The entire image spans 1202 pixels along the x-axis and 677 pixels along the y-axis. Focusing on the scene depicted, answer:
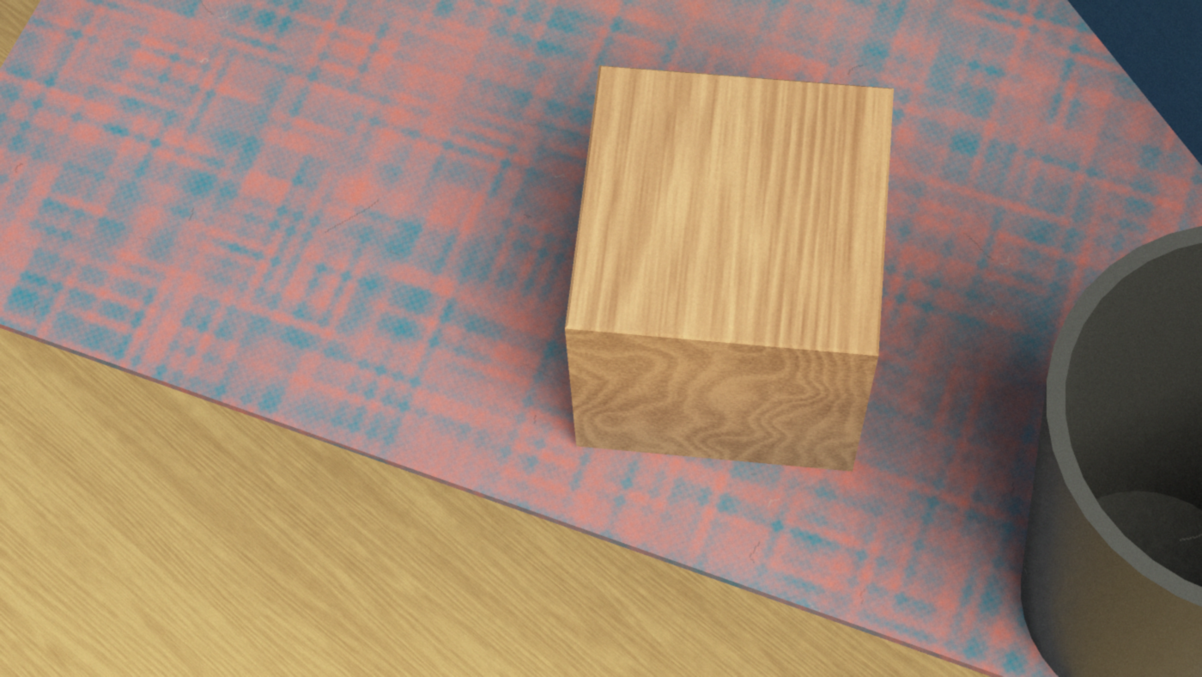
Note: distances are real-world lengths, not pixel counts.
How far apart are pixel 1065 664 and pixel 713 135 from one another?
0.121 meters

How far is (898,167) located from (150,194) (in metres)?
0.165

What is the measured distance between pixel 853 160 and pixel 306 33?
147 millimetres

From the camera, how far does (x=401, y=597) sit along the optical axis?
1172mm

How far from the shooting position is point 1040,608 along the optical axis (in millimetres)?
383

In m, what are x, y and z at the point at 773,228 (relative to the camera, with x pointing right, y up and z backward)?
(0.032, 0.021, -0.381)

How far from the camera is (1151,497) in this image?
0.412m

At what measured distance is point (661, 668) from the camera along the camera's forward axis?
115.0 centimetres

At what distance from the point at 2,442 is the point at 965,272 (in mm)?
897

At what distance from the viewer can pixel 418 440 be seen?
0.426 meters

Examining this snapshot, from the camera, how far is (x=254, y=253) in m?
0.446

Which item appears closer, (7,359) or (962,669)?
(962,669)

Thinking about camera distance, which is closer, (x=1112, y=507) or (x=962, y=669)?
(x=1112, y=507)

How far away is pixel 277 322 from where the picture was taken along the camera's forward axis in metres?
0.439

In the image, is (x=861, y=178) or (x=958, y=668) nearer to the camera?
(x=861, y=178)

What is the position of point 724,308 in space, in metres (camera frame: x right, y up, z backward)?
(0.023, 0.005, -0.374)

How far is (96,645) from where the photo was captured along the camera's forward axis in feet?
3.820
